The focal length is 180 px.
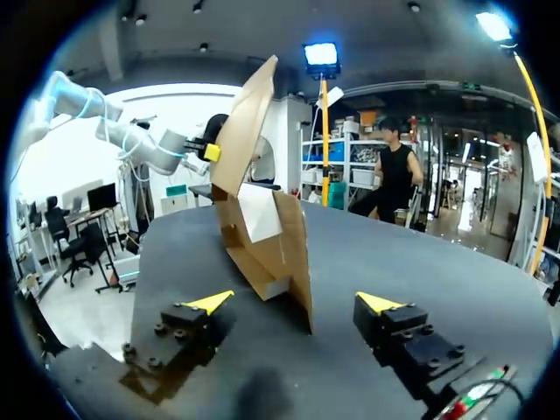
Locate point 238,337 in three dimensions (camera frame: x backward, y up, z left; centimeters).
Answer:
(-16.3, -12.0, 5.8)

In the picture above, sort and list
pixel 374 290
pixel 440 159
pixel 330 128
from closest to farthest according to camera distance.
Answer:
pixel 374 290
pixel 440 159
pixel 330 128

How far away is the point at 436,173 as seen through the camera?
1863 mm

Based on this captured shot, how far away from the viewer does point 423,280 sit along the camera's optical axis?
0.811 ft

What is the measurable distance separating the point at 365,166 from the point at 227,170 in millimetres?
2937

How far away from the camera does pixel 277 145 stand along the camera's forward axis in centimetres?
372.1

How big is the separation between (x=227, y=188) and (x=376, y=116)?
296.8 centimetres

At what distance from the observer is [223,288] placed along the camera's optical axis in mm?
245

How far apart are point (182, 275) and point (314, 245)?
277mm

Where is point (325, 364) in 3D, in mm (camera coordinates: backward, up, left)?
(-133, -130, -30)

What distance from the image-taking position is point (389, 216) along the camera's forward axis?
5.643 ft

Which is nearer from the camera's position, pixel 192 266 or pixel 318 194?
pixel 192 266

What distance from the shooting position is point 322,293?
0.241 metres

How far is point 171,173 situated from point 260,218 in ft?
1.623

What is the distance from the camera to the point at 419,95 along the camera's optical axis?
198.1cm

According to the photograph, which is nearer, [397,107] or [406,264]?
[406,264]

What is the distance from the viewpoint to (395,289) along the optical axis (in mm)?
236

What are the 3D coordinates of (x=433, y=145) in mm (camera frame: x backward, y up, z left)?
(-1790, 1082, -1929)

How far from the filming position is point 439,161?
180.9 centimetres

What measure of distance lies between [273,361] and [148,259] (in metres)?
0.343

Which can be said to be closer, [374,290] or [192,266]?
[374,290]

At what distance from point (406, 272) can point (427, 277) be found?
0.044 meters

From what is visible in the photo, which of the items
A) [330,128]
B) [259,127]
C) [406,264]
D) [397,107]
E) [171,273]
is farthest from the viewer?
[330,128]
